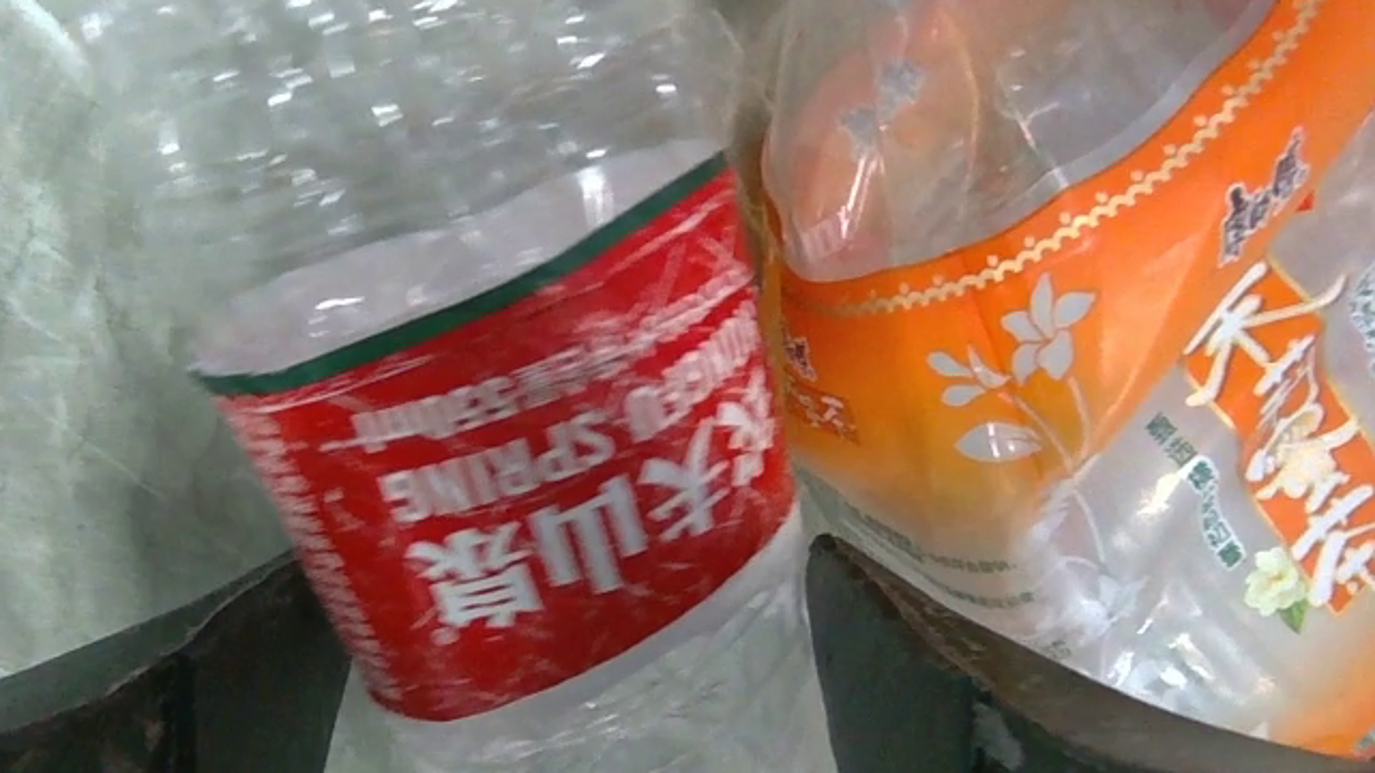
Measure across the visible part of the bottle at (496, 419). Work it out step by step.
Physical span ≈ 5.8 cm
Edges: (269, 486), (761, 342)
Apparent span = sqrt((761 - 269)^2 + (486 - 342)^2) = 513 px
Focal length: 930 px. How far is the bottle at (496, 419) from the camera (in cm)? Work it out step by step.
Depth = focal length * physical span / apparent span = 930 * 5.8 / 513 = 10.5 cm
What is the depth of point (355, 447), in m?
0.095
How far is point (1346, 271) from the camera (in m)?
0.123
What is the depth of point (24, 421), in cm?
12.8
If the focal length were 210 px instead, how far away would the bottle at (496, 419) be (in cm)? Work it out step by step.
Depth = focal length * physical span / apparent span = 210 * 5.8 / 513 = 2.4 cm
